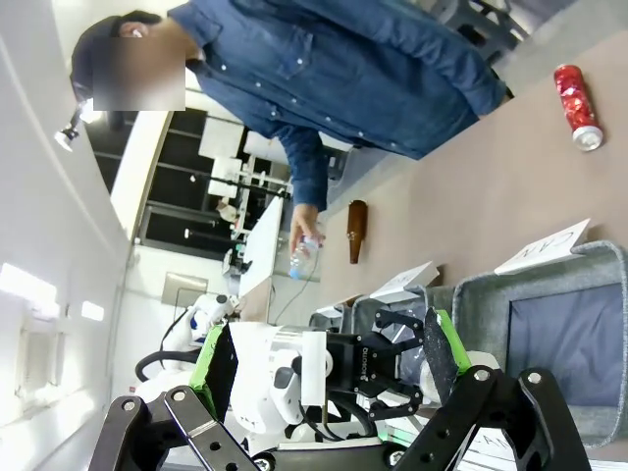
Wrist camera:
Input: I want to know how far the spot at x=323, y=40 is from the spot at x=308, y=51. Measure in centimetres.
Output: 3.5 centimetres
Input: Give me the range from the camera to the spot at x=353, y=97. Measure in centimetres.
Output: 68.5 centimetres
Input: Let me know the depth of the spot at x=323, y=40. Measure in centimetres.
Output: 59.2 centimetres
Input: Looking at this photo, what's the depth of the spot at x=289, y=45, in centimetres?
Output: 59.5 centimetres
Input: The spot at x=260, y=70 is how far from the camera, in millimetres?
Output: 656 millimetres
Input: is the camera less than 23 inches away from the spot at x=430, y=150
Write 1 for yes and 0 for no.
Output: 0
